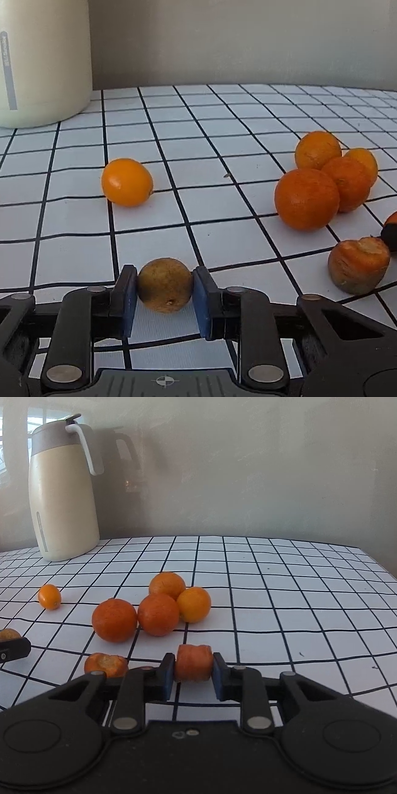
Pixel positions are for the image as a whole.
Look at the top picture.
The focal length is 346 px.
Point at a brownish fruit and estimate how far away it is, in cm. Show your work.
Position in the image: (164, 284)
Opposite edges: (165, 257), (165, 314)
Span in the image = 314 - 257 = 57 px
Actual span ≈ 2.3 cm
Distance from the camera = focal length * actual span / span in the image = 346 * 2.3 / 57 = 14.0 cm
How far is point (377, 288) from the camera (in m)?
0.17
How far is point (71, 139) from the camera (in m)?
0.31
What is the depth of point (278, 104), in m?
0.41
